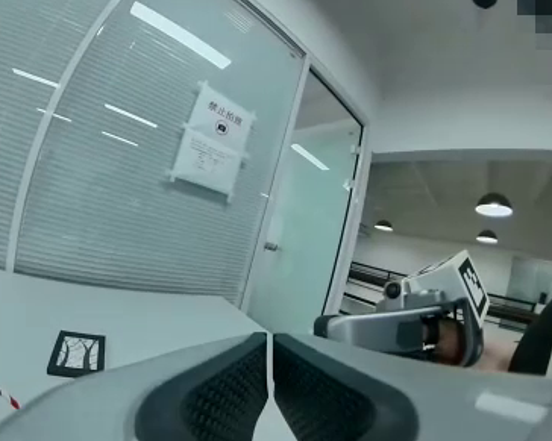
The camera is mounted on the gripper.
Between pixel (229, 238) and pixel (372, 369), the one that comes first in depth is pixel (372, 369).
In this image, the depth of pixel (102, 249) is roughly 30.1 in.
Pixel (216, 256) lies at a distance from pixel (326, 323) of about 41.0 in.
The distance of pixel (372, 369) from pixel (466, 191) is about 213.3 in.
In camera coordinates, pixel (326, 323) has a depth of 5.8 in.
